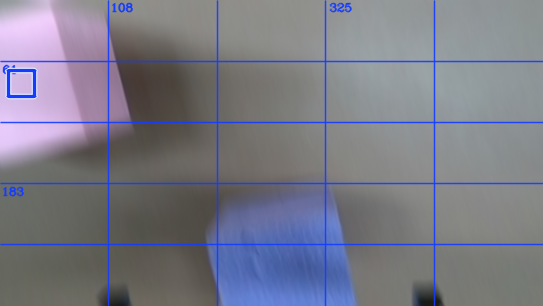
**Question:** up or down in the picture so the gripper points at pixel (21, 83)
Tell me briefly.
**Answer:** Pointing the TCP at pixel (21, 83) means moving it in the image up.

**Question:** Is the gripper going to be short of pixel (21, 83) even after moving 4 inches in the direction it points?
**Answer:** no

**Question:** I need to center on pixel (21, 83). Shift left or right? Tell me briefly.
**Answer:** From the hand's current position, pixel (21, 83) is to the left.

